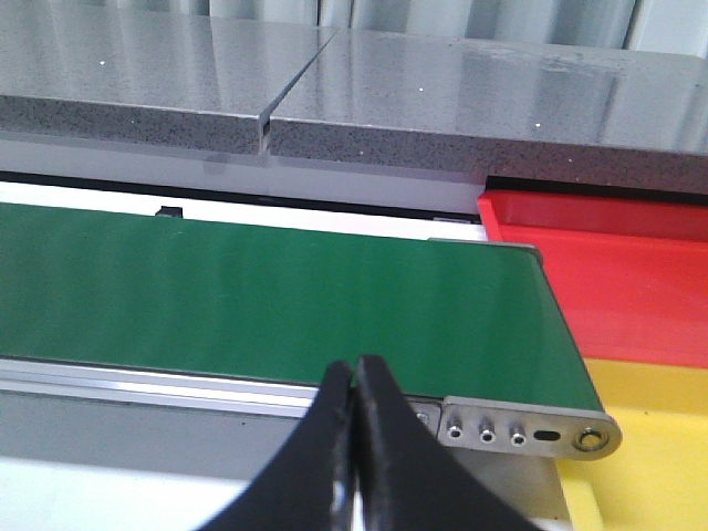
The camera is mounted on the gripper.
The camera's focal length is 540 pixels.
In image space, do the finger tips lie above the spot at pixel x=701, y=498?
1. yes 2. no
1
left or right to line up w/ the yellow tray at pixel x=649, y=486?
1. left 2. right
2
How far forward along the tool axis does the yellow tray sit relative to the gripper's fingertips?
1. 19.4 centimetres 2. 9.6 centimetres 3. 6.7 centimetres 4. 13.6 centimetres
4
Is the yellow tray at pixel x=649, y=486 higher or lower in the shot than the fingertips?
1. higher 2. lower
2
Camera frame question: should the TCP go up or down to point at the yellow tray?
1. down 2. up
1
